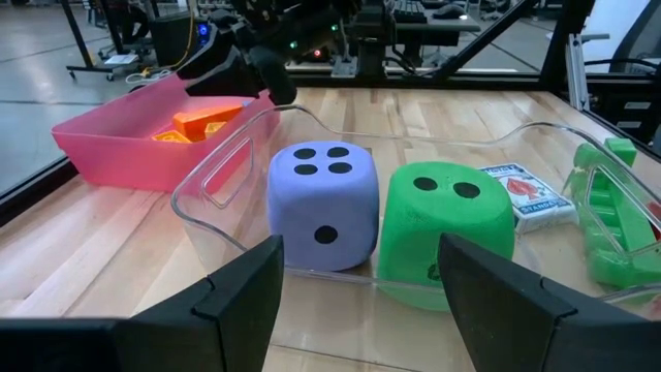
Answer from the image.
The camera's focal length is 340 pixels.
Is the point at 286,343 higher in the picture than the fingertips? No.
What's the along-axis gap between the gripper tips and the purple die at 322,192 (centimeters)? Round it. The along-axis distance from the fingertips to the purple die at 322,192 works out to 12cm.
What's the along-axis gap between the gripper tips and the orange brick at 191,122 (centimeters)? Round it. The along-axis distance from the fingertips to the orange brick at 191,122 works out to 37cm.
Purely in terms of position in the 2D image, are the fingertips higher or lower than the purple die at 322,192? The fingertips are lower in the 2D image.
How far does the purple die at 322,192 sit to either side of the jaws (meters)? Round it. Relative to the jaws, the side-to-side position of the purple die at 322,192 is 0.02m to the left.
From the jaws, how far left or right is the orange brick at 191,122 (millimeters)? Taken left-right from the claw, the orange brick at 191,122 is located 209mm to the left.
